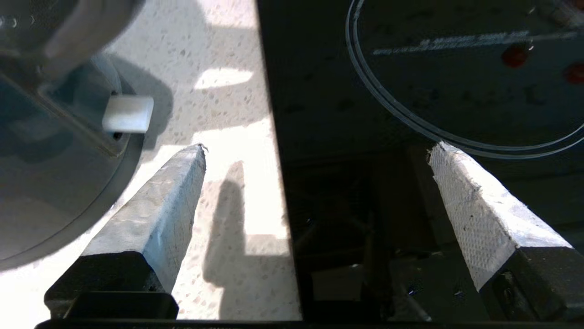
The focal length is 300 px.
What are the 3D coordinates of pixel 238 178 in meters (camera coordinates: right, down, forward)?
(-0.033, 0.007, 0.181)

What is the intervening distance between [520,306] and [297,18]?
0.753 ft

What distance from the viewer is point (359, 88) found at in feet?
0.687

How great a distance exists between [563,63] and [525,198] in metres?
0.129

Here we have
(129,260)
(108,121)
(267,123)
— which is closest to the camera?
(129,260)

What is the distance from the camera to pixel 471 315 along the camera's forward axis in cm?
15.2

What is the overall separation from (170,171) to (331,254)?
98 mm

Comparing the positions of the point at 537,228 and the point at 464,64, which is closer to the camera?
the point at 537,228

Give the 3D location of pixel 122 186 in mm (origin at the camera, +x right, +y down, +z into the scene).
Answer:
(-101, 11, 175)

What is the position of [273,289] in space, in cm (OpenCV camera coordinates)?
(-1.0, 6.4, 15.7)

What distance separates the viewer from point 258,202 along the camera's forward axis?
175mm

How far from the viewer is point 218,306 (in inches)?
6.01

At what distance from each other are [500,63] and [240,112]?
200 mm

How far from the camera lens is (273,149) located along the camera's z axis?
18.9 centimetres

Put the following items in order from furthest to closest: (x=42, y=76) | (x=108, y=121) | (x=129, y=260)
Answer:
(x=108, y=121)
(x=42, y=76)
(x=129, y=260)

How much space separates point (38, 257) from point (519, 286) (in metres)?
0.213

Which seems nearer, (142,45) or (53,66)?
(53,66)

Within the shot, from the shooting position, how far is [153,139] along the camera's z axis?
19.1cm

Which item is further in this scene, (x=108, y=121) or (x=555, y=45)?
(x=555, y=45)

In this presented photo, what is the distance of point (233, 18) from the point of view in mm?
236

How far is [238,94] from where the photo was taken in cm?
20.6

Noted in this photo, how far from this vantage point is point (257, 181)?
0.180 metres

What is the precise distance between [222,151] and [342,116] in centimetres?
8.3
